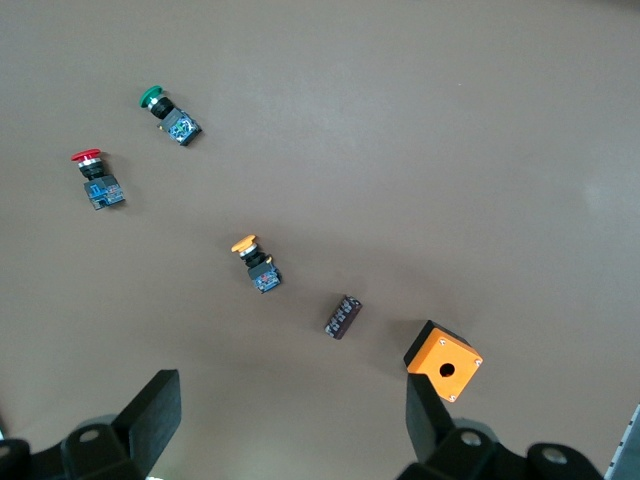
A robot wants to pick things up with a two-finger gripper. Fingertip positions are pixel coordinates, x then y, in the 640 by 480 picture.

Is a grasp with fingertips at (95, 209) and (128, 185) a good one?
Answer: Yes

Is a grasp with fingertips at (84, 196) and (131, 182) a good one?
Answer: Yes

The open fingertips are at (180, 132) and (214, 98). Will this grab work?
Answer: No

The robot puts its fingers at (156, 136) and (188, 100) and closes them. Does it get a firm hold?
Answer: Yes

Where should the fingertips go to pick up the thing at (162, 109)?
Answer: [[158, 134], [186, 103]]

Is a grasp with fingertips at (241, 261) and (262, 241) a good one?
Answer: Yes

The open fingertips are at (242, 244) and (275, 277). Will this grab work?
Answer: No

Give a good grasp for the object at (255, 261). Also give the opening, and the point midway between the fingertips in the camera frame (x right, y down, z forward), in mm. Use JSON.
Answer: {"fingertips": [[243, 271], [276, 251]], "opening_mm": 58, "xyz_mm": [-92, 29, 568]}

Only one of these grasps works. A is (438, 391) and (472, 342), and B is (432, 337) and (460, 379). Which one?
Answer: A

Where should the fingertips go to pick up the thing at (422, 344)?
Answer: [[431, 381], [462, 336]]

